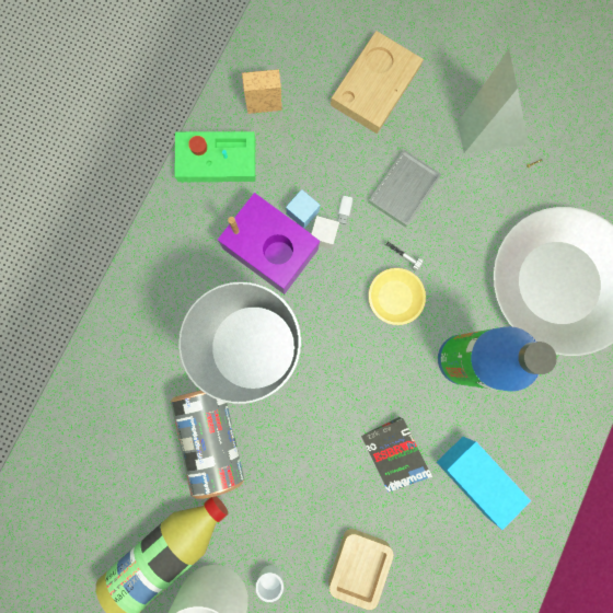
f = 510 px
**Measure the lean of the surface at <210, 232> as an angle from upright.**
90°

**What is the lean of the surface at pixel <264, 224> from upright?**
90°

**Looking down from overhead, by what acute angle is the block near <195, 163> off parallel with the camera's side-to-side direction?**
1°

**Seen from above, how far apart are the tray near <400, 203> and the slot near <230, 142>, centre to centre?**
24 cm

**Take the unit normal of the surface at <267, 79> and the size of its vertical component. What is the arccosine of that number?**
0°

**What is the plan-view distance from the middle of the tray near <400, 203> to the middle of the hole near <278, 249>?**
20 cm

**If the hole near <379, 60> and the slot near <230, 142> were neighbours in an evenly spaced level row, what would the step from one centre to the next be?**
23 cm

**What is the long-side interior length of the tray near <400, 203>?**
8 cm

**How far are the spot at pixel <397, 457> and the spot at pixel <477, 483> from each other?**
10 cm

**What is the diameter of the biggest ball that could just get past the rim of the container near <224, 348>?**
11 cm

